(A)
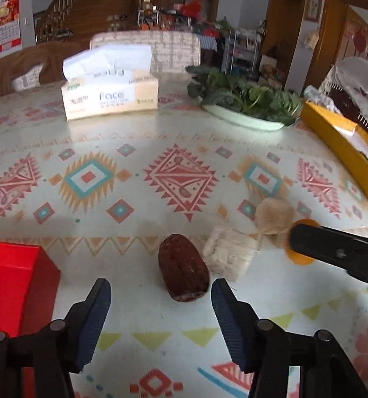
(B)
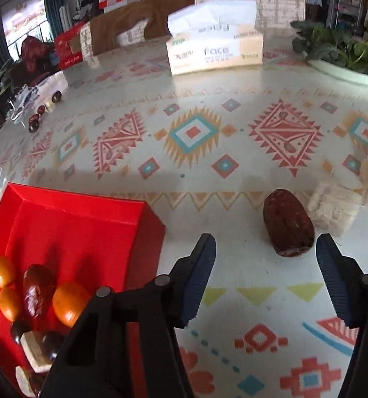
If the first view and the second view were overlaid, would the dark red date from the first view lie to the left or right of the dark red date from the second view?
left
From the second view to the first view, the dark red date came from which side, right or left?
right
